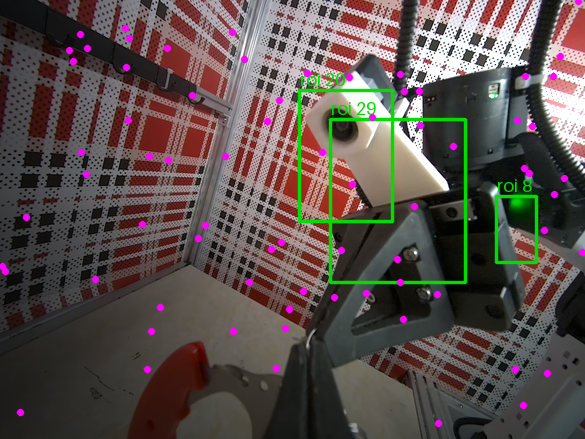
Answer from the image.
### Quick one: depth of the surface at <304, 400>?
About 2.7 inches from the camera.

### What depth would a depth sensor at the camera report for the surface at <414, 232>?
It's roughly 4.9 inches from the lens.

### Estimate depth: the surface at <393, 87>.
Looks like 5.6 inches.

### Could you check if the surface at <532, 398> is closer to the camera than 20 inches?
Yes

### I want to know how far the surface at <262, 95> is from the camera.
Roughly 27.5 inches from the viewpoint.

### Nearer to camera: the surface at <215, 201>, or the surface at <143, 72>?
It looks like the surface at <143, 72> is nearer.

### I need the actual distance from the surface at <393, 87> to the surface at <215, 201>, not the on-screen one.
That's roughly 28.2 inches.

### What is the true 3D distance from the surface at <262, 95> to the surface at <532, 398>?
Straight line: 30.9 inches.

